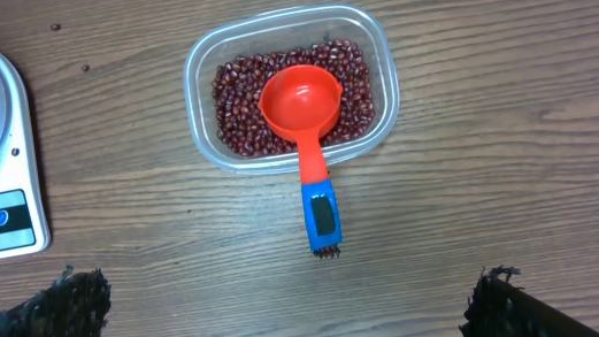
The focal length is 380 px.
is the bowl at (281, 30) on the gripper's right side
nope
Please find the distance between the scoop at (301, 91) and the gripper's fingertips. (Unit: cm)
Close to 24.2 cm.
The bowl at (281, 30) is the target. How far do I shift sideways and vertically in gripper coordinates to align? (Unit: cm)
Shift 1.1 cm to the left and 4.0 cm up.
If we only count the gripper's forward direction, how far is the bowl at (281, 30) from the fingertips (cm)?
Looks like 23.6 cm.
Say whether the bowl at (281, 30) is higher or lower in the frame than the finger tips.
In the frame, the bowl at (281, 30) appears higher than the finger tips.
